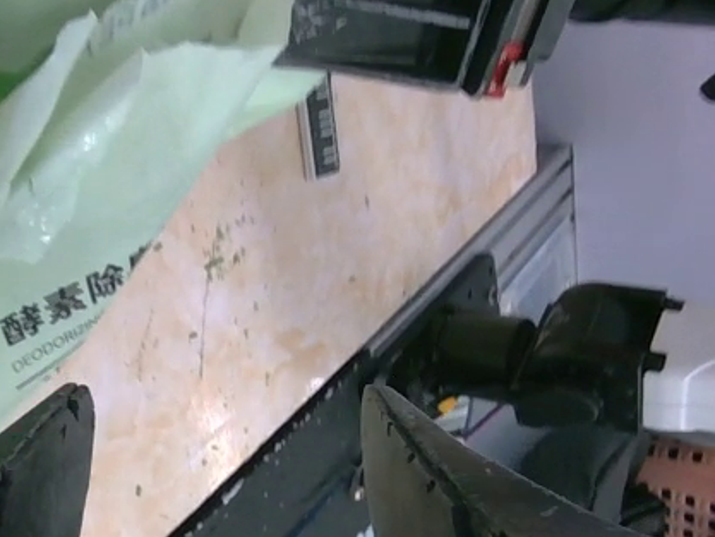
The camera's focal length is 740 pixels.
**Question:** Work out how far the surface at [484, 102] is from the surface at [410, 429].
**Answer:** They're about 52.0 cm apart.

**Question:** Work out how far the surface at [542, 249] is from the surface at [660, 96].
**Answer:** They're about 16.6 cm apart.

**Question:** Work out how far the surface at [570, 270] is from the surface at [76, 505].
**Answer:** They're about 74.6 cm apart.

**Question:** Is the surface at [542, 249] more distant from the camera than 150 cm? Answer yes or no.
**Answer:** no

**Question:** quick q: the surface at [484, 102] under 40 cm from the cam? Answer yes or no.
**Answer:** no

**Question:** Please verify whether the lens is less than 150 cm from the surface at [570, 270]. Answer yes or no.
**Answer:** yes

**Question:** Compute the depth of the surface at [410, 429] in camera coordinates.
**Answer:** 11.8 cm, roughly.

